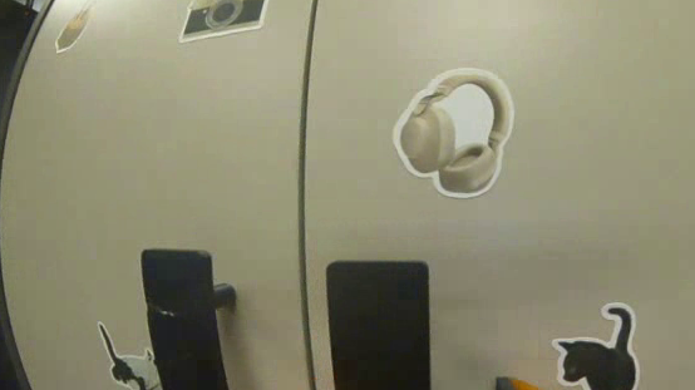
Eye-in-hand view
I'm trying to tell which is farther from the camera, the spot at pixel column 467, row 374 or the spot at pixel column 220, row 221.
The spot at pixel column 220, row 221.
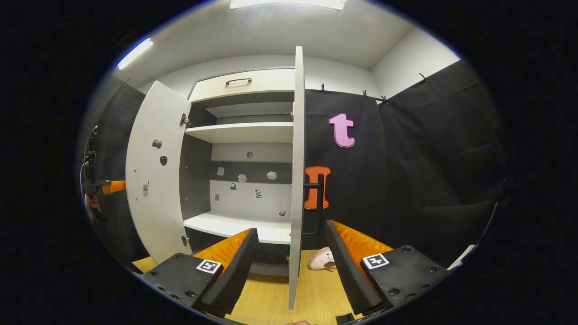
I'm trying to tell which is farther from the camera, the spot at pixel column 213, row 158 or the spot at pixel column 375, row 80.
The spot at pixel column 375, row 80.
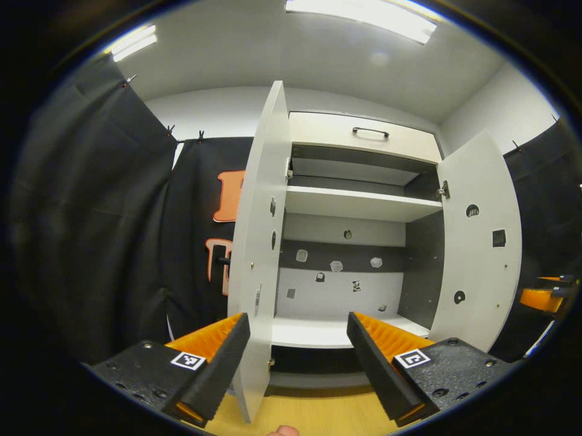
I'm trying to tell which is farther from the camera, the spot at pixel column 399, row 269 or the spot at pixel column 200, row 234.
The spot at pixel column 200, row 234.
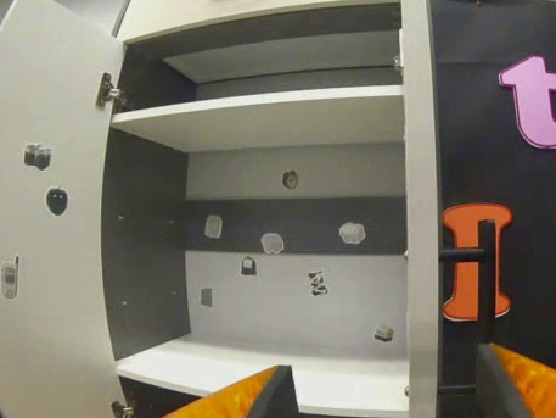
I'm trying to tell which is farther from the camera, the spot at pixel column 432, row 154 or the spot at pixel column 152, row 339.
The spot at pixel column 152, row 339.
